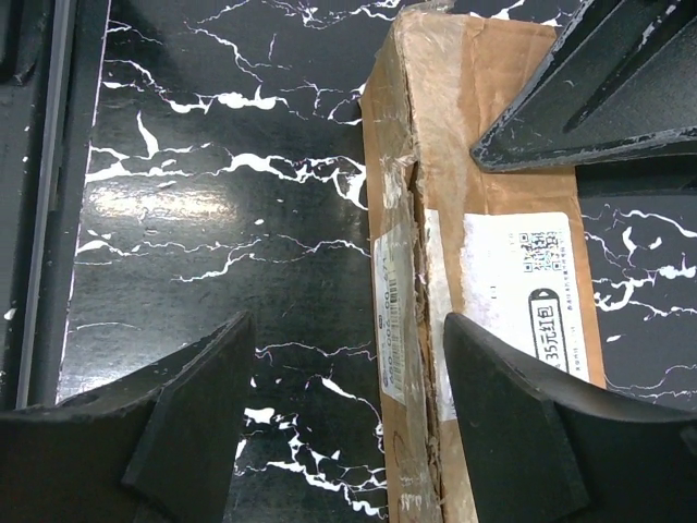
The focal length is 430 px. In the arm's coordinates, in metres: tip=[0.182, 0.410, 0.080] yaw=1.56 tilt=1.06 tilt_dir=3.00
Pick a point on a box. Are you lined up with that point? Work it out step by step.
Box: pixel (447, 196)
Going straight down, the gripper lands at: (319, 327)
Offset right in the picture ≈ 0.038 m
Offset up in the picture ≈ 0.046 m
Picture right, in the arm's axes = (cos(yaw), sin(yaw)) = (cos(1.56), sin(1.56)) = (0.011, 1.000)
Picture up, in the arm's axes = (-sin(yaw), cos(yaw)) = (-1.000, 0.011)
Move = offset right × picture right + offset up × picture up = 0.038 × (0.011, 1.000) + 0.046 × (-1.000, 0.011) = (-0.046, 0.039) m
Goal = tip + move = (0.182, 0.410) + (-0.046, 0.039) = (0.136, 0.449) m
Distance to move = √((-0.046)² + 0.039²) = 0.060 m
Lined up (within 0.02 m)? 0.060 ≥ 0.02, so no
